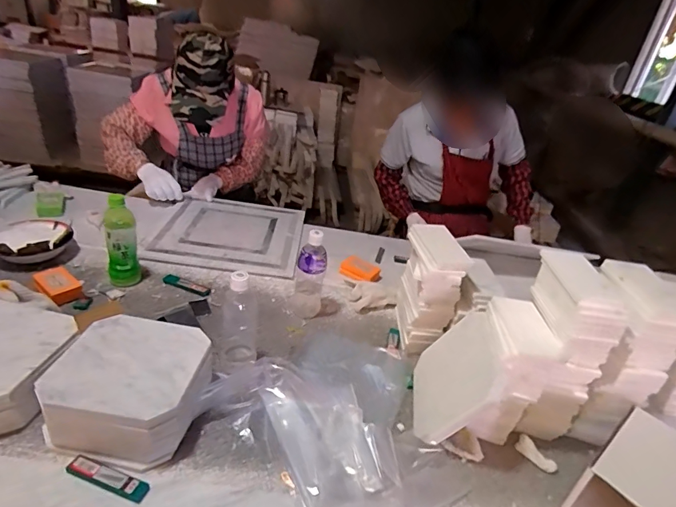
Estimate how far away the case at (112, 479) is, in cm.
57.2
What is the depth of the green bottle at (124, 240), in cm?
93.3
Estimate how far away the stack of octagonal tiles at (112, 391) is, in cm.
67.3
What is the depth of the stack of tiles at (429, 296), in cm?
91.4
